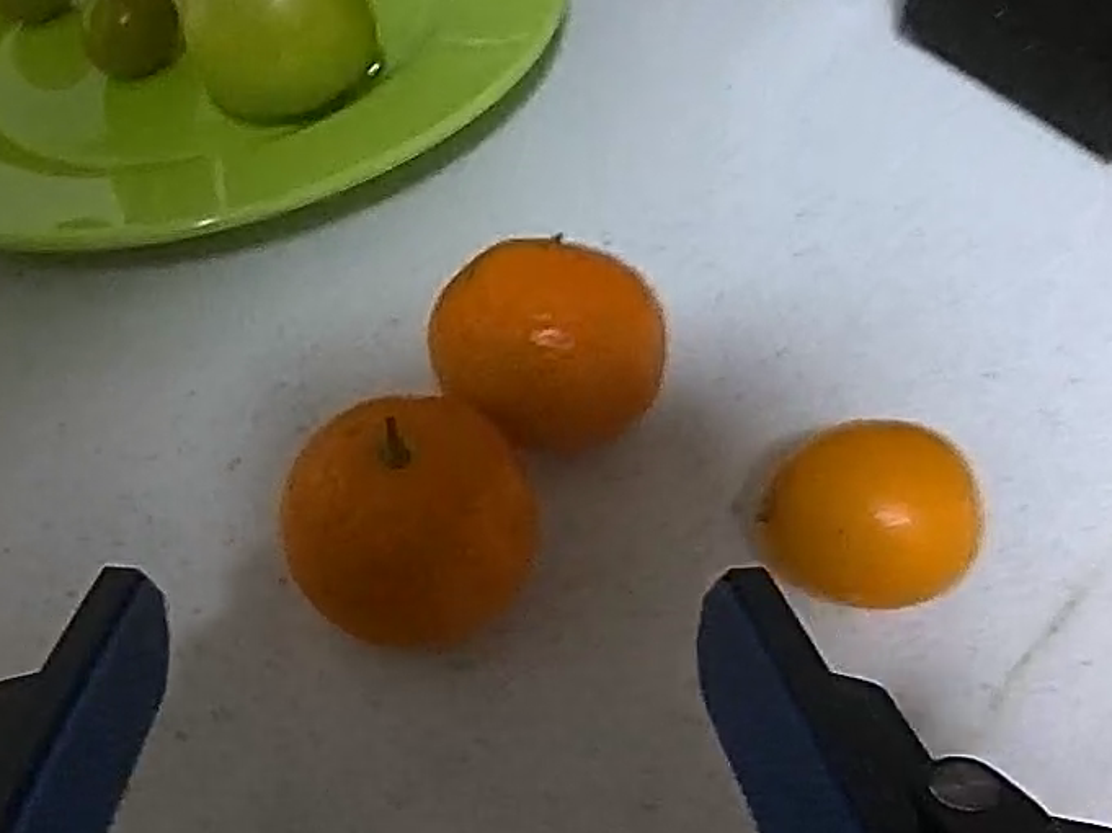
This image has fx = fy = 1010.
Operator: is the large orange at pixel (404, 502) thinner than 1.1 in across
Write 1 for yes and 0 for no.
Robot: 0
